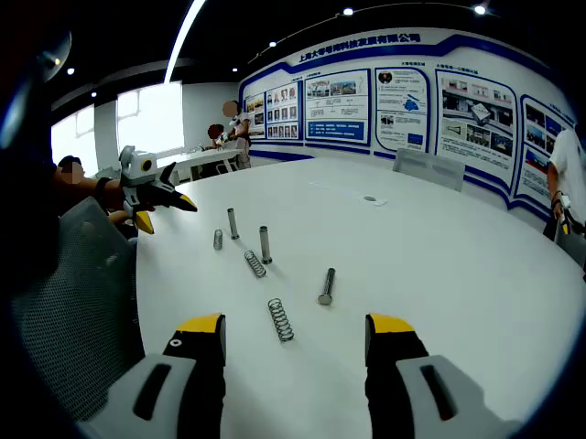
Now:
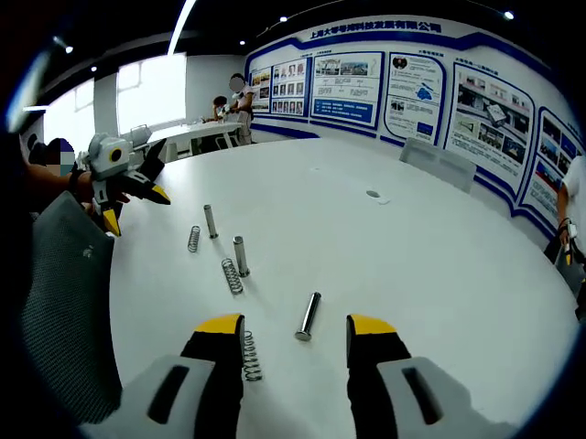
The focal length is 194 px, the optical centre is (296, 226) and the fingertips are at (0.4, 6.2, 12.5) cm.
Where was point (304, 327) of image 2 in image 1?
[325, 292]
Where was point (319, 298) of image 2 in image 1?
[334, 273]
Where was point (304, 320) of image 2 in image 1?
[324, 288]
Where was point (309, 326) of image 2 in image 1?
[329, 290]
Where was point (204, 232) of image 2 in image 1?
[226, 234]
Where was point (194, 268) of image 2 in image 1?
[219, 262]
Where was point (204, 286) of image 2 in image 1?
[228, 276]
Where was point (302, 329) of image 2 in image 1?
[324, 294]
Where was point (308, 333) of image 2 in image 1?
[329, 295]
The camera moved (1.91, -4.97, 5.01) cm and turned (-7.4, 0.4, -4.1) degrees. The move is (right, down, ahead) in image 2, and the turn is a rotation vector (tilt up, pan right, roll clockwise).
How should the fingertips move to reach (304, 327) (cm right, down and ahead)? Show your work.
Same point in image 1: (325, 292)
Lens distortion: too large to triangulate
Estimated depth ≈ 17.5 cm
Right of the camera ≈ 0.8 cm
Down from the camera ≈ 10.2 cm
Offset = (right, down, depth) − fingertips = (0.8, 10.2, 17.5) − (0.4, 6.2, 12.5) = (0.4, 4.0, 5.0) cm
Would the fingertips close on that exact spot? no
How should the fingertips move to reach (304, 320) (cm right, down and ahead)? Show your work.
Same point in image 1: (324, 288)
Lens distortion: too large to triangulate
Estimated depth ≈ 18.5 cm
Right of the camera ≈ 0.8 cm
Down from the camera ≈ 9.8 cm
Offset = (right, down, depth) − fingertips = (0.8, 9.8, 18.5) − (0.4, 6.2, 12.5) = (0.4, 3.6, 6.0) cm
Would the fingertips close on that exact spot? no
